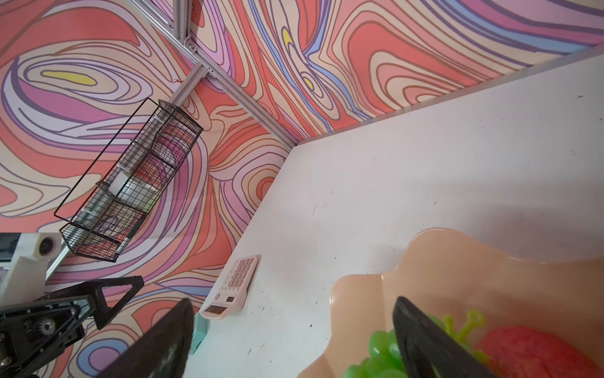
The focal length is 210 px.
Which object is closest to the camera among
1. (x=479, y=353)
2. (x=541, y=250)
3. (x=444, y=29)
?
(x=479, y=353)

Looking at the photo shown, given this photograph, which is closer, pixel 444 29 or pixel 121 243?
pixel 444 29

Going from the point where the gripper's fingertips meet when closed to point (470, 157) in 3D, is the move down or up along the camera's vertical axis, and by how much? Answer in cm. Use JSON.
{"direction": "up", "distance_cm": 8.5}

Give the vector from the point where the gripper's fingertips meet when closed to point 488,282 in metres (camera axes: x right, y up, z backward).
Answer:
(0.139, -0.011, -0.052)

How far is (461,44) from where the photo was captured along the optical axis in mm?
292

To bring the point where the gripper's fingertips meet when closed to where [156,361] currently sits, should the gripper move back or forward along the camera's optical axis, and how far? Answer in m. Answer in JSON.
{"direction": "back", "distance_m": 0.025}

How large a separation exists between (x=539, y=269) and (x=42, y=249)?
1.558 feet

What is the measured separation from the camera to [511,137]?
22.5 centimetres

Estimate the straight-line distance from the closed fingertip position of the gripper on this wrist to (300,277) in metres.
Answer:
0.283

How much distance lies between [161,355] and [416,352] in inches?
3.59

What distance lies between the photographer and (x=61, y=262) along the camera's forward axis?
534 mm

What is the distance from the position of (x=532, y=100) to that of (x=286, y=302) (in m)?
0.400

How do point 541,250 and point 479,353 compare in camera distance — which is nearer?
point 479,353

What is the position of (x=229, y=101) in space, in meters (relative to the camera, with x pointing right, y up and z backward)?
(-0.204, 0.273, -0.712)

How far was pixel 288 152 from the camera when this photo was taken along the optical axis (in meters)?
0.820

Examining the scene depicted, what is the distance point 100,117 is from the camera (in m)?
0.548

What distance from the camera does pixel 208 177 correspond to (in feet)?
2.268

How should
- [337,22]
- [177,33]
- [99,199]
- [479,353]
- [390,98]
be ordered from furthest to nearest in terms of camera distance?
[177,33] → [99,199] → [390,98] → [337,22] → [479,353]

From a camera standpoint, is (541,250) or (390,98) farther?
(390,98)

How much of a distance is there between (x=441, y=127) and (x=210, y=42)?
2.083 ft

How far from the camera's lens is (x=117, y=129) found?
0.565 metres

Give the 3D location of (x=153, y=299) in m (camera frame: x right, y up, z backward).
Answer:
(-0.412, -0.312, -0.635)

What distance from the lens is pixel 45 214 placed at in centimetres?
50.8

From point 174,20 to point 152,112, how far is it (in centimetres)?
23.1

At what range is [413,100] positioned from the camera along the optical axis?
0.397m

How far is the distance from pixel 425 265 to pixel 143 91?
73.3cm

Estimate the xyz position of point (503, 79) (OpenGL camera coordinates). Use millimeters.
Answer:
(286, 136, -283)
